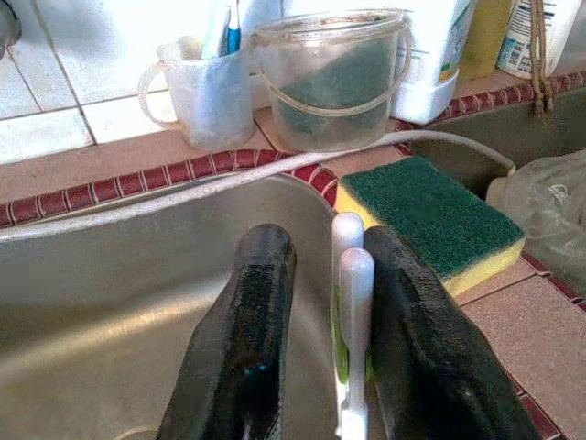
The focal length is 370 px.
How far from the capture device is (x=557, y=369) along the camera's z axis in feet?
0.560

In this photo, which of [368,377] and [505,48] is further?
[505,48]

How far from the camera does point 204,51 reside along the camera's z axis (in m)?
0.268

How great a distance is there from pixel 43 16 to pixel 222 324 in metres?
0.310

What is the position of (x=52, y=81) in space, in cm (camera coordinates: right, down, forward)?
(-19.2, -10.8, 29.0)

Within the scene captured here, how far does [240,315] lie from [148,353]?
0.322 metres

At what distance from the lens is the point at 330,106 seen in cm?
27.0

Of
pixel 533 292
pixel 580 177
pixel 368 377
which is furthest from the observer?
pixel 580 177

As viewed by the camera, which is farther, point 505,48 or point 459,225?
point 505,48

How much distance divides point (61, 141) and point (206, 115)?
5.33 inches

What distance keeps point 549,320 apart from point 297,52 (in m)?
0.221

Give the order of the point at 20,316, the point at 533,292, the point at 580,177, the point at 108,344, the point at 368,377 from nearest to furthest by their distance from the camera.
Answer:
1. the point at 368,377
2. the point at 533,292
3. the point at 20,316
4. the point at 108,344
5. the point at 580,177

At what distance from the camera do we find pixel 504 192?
0.372 metres

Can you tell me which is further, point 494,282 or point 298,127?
point 298,127

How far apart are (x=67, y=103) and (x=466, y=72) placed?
39.8cm

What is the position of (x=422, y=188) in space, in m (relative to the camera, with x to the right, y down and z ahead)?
(0.081, -0.019, 0.234)

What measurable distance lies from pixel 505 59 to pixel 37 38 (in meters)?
0.467

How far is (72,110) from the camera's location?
0.308 metres

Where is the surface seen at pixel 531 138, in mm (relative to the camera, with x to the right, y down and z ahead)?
(280, -93, 433)

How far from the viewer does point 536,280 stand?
0.687 feet

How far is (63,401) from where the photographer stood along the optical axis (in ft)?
1.023

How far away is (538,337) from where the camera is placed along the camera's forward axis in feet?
0.600

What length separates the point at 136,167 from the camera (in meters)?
0.303
